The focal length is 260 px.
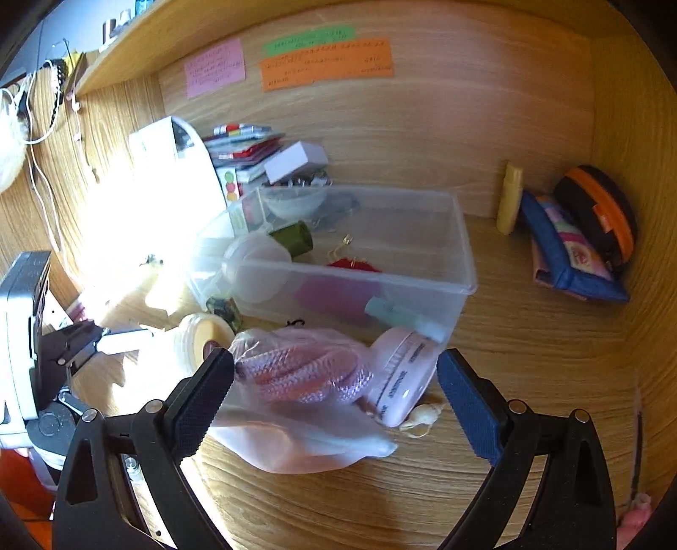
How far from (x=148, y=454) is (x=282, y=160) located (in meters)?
0.364

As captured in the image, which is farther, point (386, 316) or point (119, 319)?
point (119, 319)

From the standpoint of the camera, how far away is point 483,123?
0.886 ft

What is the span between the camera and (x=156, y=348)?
15.9 centimetres

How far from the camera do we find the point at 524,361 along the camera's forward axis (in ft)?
0.564

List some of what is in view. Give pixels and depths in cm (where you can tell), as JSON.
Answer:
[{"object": "blue pouch", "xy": [567, 253]}, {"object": "orange-black case", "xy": [600, 211]}, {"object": "bin", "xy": [423, 279]}, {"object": "small shell", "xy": [423, 418], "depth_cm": 14.7}, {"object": "pink round case", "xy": [402, 372], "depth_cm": 12.7}, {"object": "yellow tube", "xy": [510, 198], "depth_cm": 28.0}]

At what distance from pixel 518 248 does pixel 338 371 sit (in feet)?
1.025

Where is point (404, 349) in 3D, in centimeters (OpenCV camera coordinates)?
(3.8, 3.7, 13.5)

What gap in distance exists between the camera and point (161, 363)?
15.1 cm

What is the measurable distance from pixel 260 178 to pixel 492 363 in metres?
0.372

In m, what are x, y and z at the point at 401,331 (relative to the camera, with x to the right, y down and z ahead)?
(0.039, 0.029, 0.148)

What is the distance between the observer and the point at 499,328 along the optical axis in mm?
203

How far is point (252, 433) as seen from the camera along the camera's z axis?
10.7 cm

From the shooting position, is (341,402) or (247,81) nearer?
(341,402)

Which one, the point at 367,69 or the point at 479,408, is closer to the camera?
the point at 479,408

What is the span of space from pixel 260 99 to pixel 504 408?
0.475m

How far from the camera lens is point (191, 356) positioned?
0.484 ft

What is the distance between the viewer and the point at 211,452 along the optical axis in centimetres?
14.7
